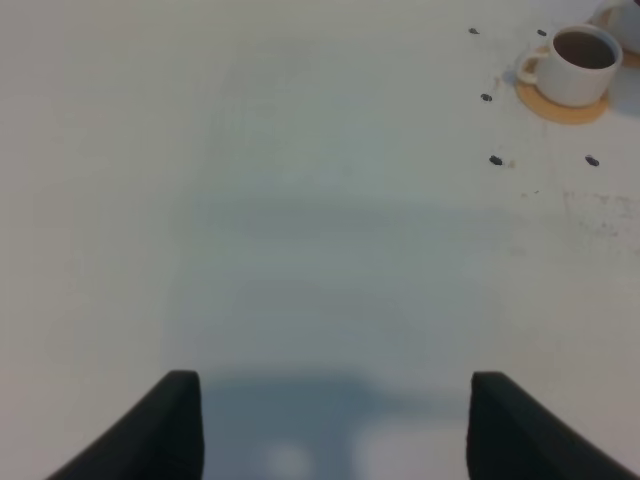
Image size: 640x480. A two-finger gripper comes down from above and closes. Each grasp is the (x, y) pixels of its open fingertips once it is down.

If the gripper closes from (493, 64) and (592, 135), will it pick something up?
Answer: No

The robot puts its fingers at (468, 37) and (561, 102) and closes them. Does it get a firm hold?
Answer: No

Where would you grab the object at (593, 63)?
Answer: [[521, 49], [623, 92]]

